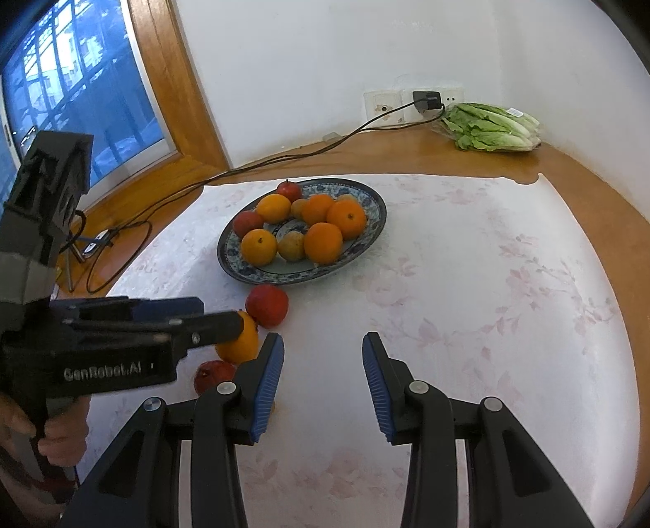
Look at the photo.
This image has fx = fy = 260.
The distance from the camera to the surface at [379, 172] minus the distance to the surface at [325, 259] comes out to 15.5cm.
The distance from the camera to the surface at [345, 435] minus the distance to the surface at [402, 396] comes out to 4.9cm.
The distance from the camera to the surface at [291, 124] minus the distance to the surface at [311, 403] comes out to 35.9cm.
From the viewpoint of this photo, the surface at [323, 125] is 51.4cm away.
